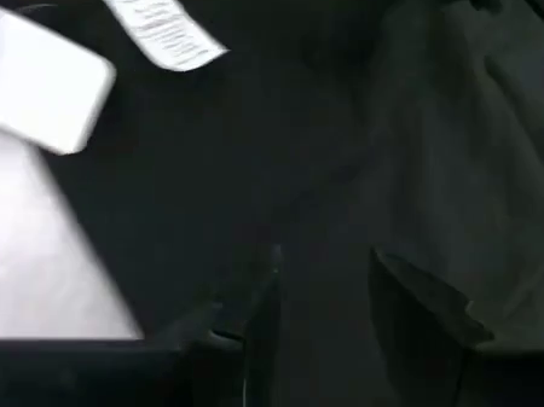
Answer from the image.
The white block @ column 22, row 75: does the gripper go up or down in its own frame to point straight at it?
In the gripper's frame, the vertical direction toward the white block @ column 22, row 75 is up.
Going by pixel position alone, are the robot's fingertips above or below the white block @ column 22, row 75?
In the image, the robot's fingertips are below the white block @ column 22, row 75.
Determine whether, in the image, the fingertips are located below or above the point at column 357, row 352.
The fingertips appear above the point at column 357, row 352 in the image.
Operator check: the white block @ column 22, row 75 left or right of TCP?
Horizontally, the white block @ column 22, row 75 is offset from the gripper to the left.
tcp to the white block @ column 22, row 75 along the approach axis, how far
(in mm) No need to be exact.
The axial distance from the jaws to the white block @ column 22, row 75 is 51mm.
